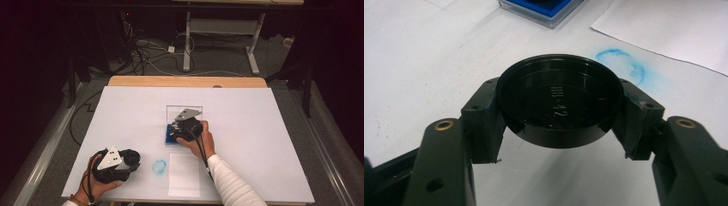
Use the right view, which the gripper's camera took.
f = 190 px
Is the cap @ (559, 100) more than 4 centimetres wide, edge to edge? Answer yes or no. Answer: yes
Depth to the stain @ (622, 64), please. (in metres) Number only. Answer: 0.169
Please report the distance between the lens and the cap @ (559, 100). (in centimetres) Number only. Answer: 10.2
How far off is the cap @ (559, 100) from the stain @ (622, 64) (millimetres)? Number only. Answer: 98
